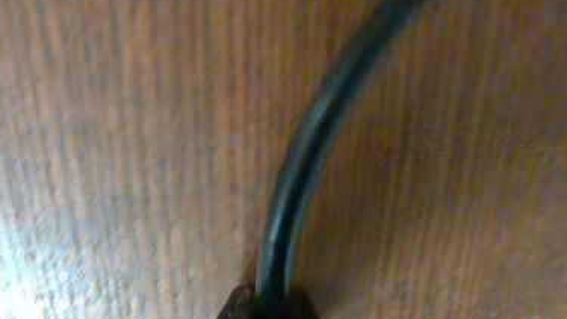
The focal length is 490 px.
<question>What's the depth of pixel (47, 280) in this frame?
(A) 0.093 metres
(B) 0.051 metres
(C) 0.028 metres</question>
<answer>(A)</answer>
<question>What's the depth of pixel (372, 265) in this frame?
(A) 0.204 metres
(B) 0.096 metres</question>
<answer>(B)</answer>
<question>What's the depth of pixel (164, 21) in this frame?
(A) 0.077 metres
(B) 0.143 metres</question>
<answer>(A)</answer>
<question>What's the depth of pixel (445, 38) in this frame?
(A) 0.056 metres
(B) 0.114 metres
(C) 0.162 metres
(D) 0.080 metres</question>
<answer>(D)</answer>
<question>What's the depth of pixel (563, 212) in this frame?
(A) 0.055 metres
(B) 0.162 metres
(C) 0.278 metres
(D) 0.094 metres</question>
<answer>(D)</answer>
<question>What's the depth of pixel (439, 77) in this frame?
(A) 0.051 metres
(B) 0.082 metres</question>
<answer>(B)</answer>
